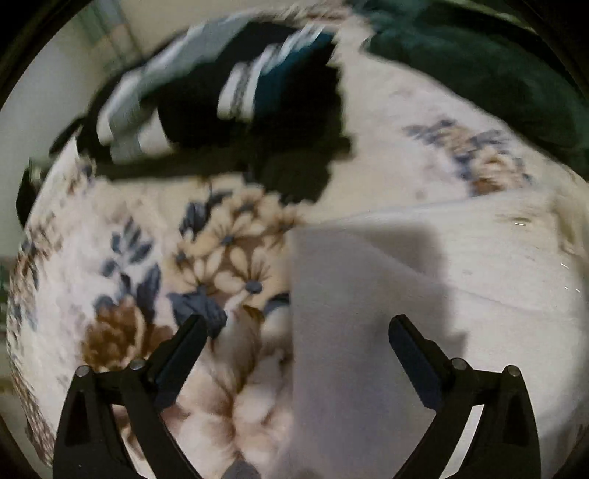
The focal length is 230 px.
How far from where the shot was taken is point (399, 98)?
0.20m

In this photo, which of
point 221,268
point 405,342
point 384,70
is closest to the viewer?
point 405,342

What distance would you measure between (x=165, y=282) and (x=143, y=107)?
0.433 ft

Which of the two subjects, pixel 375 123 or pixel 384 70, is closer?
pixel 375 123

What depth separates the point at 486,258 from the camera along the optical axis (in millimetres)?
115

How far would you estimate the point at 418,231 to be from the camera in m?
0.14

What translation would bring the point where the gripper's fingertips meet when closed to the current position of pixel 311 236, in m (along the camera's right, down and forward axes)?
(0.011, -0.042, 0.012)

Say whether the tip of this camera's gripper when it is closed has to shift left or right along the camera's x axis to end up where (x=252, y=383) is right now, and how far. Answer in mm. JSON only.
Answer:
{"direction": "left", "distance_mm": 25}

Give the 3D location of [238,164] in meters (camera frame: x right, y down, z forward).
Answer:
(-0.042, -0.062, 0.156)

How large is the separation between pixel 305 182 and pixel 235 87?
0.08 m

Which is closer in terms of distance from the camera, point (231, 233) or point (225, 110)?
point (225, 110)

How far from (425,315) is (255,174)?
147 mm

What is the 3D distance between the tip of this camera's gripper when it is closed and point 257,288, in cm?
2.7

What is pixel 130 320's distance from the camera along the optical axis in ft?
0.44

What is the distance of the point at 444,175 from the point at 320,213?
11.8 centimetres

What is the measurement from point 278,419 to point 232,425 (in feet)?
0.10

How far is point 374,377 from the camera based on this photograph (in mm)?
100

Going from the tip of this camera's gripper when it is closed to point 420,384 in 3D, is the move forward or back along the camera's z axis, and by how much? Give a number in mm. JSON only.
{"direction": "back", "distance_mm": 67}

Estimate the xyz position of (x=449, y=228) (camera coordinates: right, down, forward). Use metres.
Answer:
(0.108, -0.013, 0.131)

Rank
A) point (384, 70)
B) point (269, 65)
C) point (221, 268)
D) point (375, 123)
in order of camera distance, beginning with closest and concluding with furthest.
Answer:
point (269, 65)
point (221, 268)
point (375, 123)
point (384, 70)

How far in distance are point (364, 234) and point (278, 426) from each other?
0.13 meters

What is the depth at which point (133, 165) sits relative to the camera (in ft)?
0.52

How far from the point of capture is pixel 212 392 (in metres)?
0.11

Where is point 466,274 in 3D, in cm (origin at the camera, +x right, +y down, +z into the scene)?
(11.2, 1.7, 11.5)

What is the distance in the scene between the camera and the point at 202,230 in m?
0.16

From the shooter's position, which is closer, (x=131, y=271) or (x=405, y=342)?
(x=405, y=342)

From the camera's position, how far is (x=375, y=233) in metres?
0.14
